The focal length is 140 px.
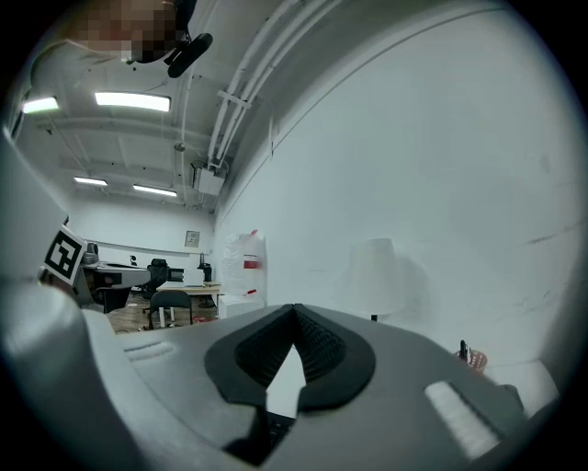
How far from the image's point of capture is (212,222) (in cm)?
486.7

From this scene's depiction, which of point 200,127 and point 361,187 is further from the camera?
point 200,127

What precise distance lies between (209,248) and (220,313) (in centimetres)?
456.5

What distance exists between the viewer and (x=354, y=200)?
526 mm

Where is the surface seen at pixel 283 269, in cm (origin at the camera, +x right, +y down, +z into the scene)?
(-6.6, 22.5, 85.6)

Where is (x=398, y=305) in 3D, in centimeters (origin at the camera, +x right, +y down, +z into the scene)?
(23.6, 16.5, 25.0)

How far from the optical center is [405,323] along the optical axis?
1.002ft

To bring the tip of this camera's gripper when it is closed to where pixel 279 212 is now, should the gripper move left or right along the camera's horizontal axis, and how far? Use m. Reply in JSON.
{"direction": "left", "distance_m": 0.095}

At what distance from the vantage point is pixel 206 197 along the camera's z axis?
4.00 m

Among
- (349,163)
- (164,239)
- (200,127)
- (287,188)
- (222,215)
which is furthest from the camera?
(164,239)

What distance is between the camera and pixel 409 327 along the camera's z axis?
293mm

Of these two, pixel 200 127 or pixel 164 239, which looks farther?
pixel 164 239

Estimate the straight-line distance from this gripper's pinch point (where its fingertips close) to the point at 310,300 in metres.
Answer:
0.60

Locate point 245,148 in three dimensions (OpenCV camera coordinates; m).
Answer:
(-0.937, -1.646, 2.381)

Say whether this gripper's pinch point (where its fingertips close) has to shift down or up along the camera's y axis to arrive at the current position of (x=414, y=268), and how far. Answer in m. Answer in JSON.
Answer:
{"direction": "down", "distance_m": 0.049}

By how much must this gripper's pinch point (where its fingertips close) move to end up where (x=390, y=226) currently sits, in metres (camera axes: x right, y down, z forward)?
(0.323, -0.074, 0.298)

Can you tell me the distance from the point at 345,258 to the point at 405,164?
1.344 ft

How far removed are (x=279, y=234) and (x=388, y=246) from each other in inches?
28.53

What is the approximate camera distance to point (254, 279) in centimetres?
101.0

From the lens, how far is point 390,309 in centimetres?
24.7

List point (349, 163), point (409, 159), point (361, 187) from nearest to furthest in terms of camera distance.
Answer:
point (409, 159), point (361, 187), point (349, 163)

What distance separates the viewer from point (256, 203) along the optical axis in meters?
1.39

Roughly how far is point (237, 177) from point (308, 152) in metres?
2.19

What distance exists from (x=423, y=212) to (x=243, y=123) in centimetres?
287.8

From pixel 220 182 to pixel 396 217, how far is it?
131.66 inches

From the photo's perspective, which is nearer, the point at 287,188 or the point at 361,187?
the point at 361,187

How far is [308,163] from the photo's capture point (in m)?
0.80
